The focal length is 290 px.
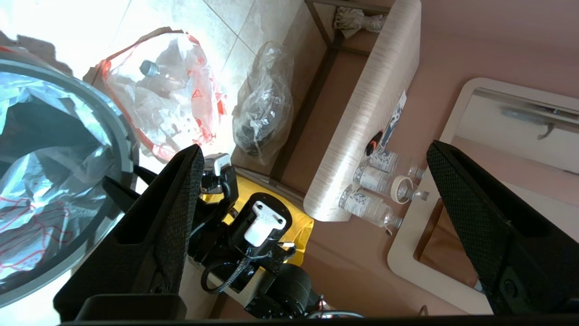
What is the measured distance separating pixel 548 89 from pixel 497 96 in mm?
136

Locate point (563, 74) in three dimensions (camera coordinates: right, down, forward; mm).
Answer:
(868, -304, 913)

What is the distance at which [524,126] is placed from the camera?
945mm

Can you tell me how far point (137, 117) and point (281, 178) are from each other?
2.658ft

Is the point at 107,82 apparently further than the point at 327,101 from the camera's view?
No

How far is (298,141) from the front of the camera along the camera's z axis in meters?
1.256

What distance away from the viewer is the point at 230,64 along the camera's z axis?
820mm

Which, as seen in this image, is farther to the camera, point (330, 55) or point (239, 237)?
point (330, 55)

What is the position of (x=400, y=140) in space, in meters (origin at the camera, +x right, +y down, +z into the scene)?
(0.408, -0.111, 1.073)

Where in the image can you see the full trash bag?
(172, 94)

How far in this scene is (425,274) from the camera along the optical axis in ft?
3.137

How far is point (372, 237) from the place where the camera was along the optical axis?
3.471 feet

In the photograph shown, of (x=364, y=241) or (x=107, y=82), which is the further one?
(x=364, y=241)

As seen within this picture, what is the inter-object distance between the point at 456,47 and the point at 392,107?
0.339 meters

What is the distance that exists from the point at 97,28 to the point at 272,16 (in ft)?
1.684

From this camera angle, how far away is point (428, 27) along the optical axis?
1.065 meters

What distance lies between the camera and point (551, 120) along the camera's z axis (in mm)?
920

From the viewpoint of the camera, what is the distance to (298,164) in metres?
1.239
